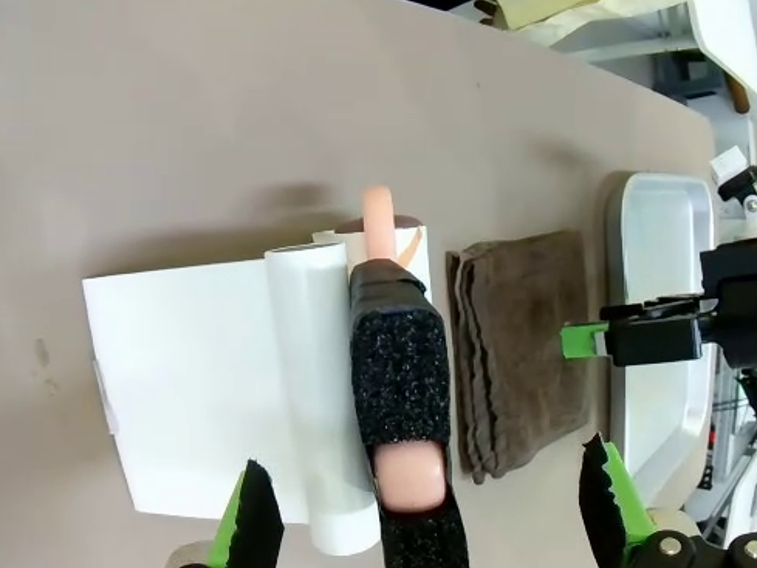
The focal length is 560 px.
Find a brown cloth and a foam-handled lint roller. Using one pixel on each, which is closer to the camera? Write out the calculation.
Brown cloth: pixel (514, 291), depth ~ 38.4 cm
Foam-handled lint roller: pixel (400, 372), depth ~ 11.4 cm
Compare the depths: 11.4 < 38.4
Answer: foam-handled lint roller
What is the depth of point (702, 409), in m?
0.733
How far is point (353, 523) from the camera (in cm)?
18.7
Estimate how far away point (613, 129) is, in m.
0.503
